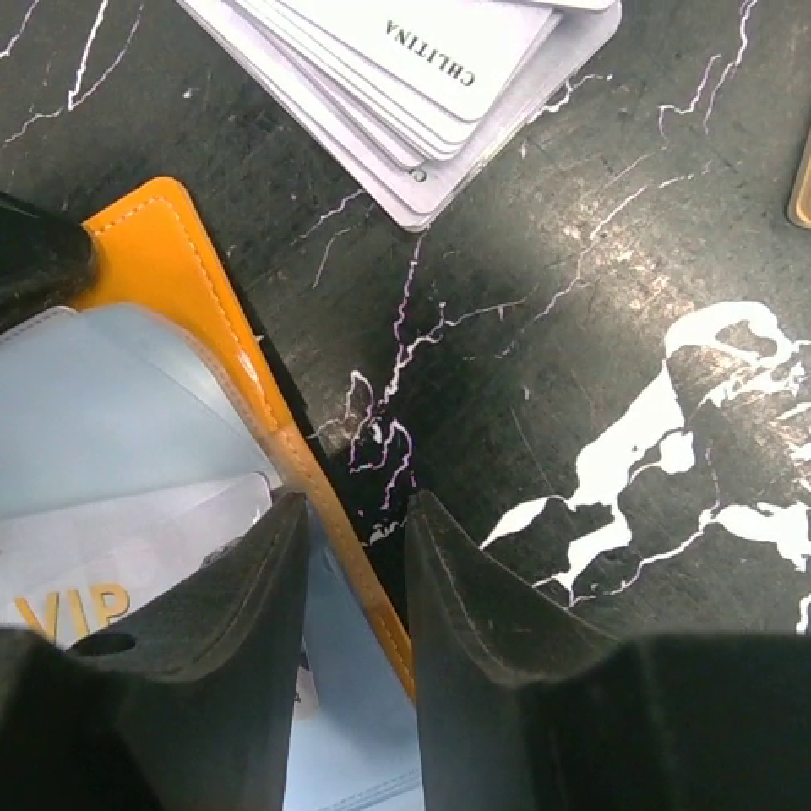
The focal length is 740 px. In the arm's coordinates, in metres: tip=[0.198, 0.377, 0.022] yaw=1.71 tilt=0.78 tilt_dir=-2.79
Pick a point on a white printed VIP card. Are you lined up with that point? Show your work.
White printed VIP card: pixel (453, 46)
Spot straight below the gripper: (359, 499)
Offset right in the image ~ 0.021 m
Offset up in the image ~ 0.083 m
Image right, in the arm's axes = (cos(yaw), sin(yaw)) = (cos(1.71), sin(1.71)) = (-0.139, 0.990)
Image up, in the arm's axes = (-sin(yaw), cos(yaw)) = (-0.990, -0.139)
Move = offset right * image right + offset up * image up = 0.021 * (-0.139, 0.990) + 0.083 * (-0.990, -0.139) = (-0.085, 0.009) m
Target = tip + move = (0.198, 0.377) + (-0.085, 0.009) = (0.113, 0.386) m
Distance to move = sqrt((-0.085)**2 + 0.009**2) = 0.085 m
Lined up (within 0.02 m)? 0.085 >= 0.02, so no
